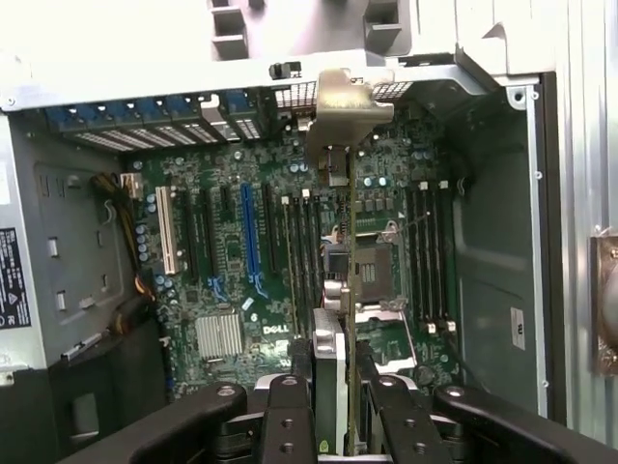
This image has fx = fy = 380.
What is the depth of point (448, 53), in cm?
24.8
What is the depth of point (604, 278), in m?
0.42
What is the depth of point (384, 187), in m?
0.39
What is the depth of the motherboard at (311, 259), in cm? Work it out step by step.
Real size ≈ 30.9 cm
Edge pixels: (152, 277), (452, 245)
Size in the image = √((452 - 152)² + (277 - 245)²) = 302 px
Depth = focal length · real size / size in the image = 380 · 30.9 / 302 = 38.9 cm
